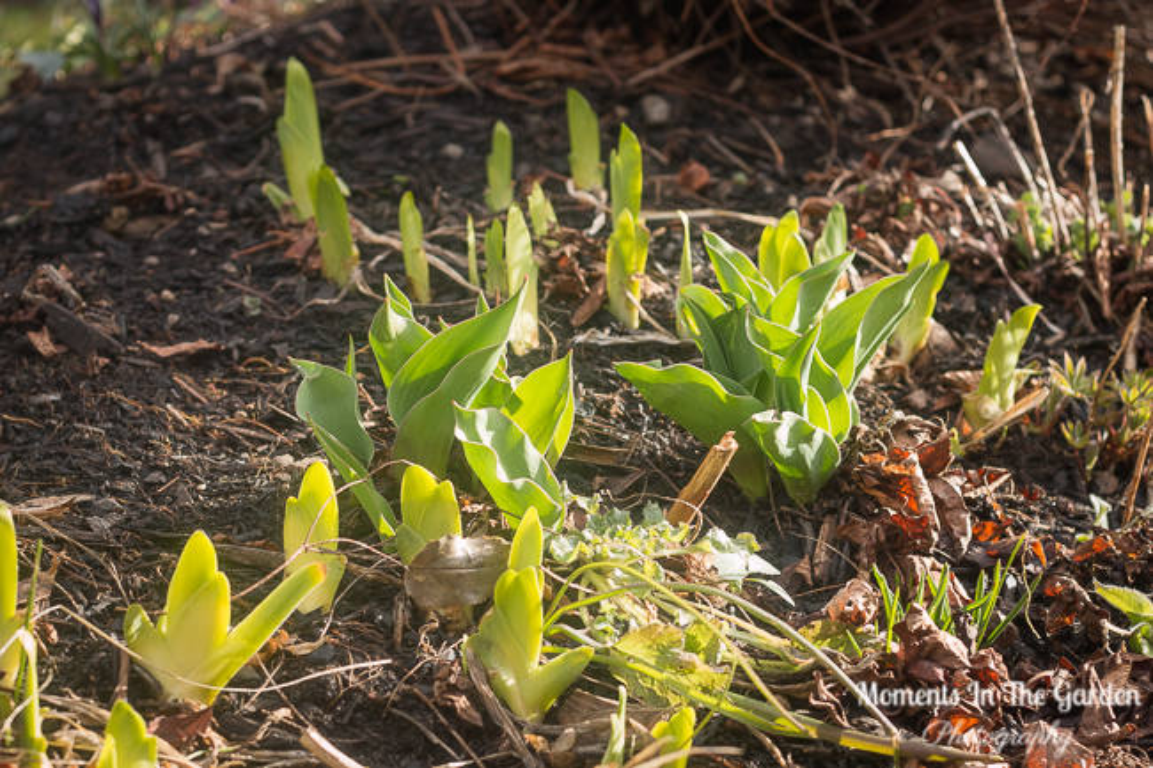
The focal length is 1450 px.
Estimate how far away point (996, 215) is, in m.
1.117
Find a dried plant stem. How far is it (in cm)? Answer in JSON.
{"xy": [1118, 130], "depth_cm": 101.6}
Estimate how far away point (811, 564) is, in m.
0.805
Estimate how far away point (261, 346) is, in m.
0.940
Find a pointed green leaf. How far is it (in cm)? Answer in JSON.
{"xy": [705, 414], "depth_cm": 80.5}
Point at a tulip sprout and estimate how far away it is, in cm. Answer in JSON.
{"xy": [524, 634], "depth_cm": 68.1}
